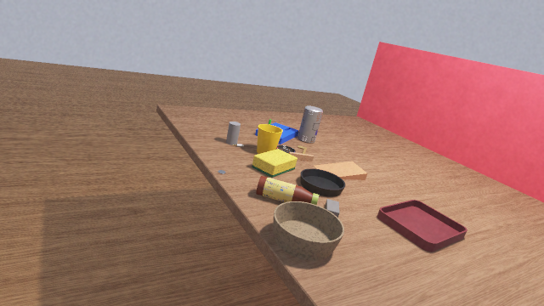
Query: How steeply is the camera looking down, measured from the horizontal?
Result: 20°
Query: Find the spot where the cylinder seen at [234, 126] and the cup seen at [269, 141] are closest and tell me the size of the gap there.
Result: 5.7 centimetres
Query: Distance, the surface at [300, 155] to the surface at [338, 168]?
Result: 12.0 centimetres
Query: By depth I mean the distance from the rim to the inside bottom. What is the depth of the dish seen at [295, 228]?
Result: 3.9 centimetres
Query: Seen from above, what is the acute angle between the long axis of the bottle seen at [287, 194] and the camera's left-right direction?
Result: 11°
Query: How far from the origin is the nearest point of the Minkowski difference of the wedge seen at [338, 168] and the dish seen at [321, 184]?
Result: 0.8 centimetres
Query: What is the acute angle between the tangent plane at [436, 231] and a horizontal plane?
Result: 0°
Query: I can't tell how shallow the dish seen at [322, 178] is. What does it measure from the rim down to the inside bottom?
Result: 1.9 centimetres
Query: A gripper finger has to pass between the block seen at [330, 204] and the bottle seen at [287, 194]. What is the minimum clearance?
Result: 2.3 centimetres
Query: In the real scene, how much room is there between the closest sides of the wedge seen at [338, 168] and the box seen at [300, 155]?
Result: 2.4 centimetres
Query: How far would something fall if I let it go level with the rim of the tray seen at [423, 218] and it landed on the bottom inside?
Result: 1.7 centimetres
